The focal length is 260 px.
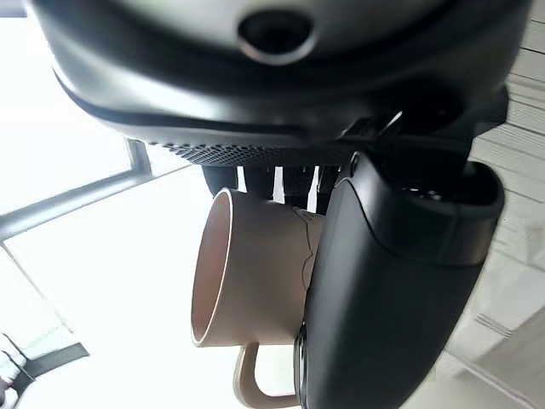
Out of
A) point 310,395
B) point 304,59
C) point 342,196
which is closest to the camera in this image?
point 304,59

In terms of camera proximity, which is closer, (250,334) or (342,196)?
(342,196)

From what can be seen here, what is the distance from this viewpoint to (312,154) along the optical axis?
8.8 centimetres

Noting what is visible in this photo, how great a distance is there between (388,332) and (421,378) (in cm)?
2.2

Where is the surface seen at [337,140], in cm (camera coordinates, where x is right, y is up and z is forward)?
(1.5, 2.1, 7.2)

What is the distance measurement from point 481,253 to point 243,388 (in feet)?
0.374

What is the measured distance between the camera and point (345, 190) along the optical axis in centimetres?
6.9

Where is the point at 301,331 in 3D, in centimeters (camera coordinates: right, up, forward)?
(0.7, -4.8, 10.6)

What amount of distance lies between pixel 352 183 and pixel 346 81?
0.026 meters

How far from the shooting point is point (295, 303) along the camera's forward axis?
105 millimetres

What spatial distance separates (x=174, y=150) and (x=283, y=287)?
0.211 feet

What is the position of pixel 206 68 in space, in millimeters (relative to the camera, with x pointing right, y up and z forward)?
(-14, 26, 46)

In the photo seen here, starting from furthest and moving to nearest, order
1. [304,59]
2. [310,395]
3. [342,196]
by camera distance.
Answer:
[310,395], [342,196], [304,59]

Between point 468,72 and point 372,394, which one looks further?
point 372,394

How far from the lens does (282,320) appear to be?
105 millimetres

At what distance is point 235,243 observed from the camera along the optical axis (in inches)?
3.99

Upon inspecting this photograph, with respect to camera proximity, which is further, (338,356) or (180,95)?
(338,356)

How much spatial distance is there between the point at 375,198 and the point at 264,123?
0.099 ft

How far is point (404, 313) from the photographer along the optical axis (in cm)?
6.8

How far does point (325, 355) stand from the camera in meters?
0.084

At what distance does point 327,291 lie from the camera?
77mm

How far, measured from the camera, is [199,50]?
0.045 m

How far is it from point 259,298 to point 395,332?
0.050 metres
